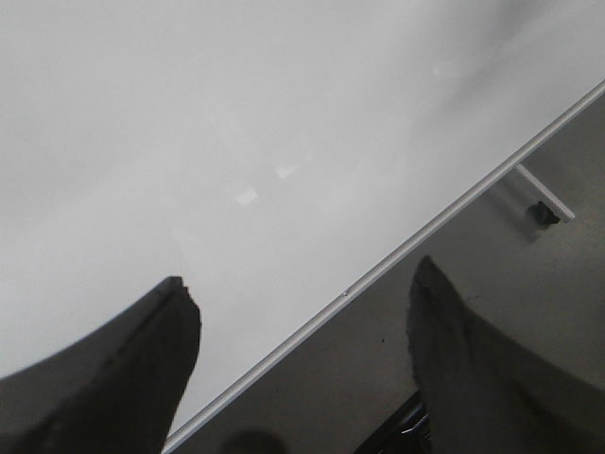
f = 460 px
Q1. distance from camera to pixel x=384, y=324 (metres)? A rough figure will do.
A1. roughly 1.16 metres

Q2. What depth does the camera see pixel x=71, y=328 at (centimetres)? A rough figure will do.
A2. roughly 32 centimetres

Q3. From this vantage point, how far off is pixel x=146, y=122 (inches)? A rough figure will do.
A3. roughly 11 inches

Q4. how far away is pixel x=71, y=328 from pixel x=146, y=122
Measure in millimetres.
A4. roughly 153 millimetres

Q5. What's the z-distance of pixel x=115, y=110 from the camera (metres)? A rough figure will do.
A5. roughly 0.27 metres

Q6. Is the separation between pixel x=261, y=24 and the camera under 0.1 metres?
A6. no

